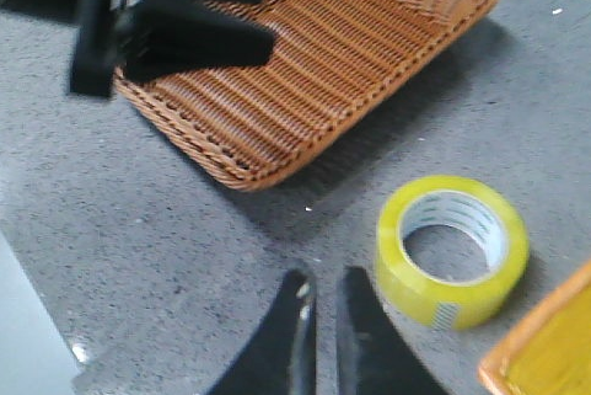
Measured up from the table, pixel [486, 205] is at 0.043 m.
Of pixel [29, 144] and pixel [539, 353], pixel [539, 353] is higher.
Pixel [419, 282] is 0.046 m above the table.
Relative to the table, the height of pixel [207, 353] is 0.000 m.
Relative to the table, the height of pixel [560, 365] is 0.028 m.
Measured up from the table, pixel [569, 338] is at 0.038 m.
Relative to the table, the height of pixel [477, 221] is 0.020 m.
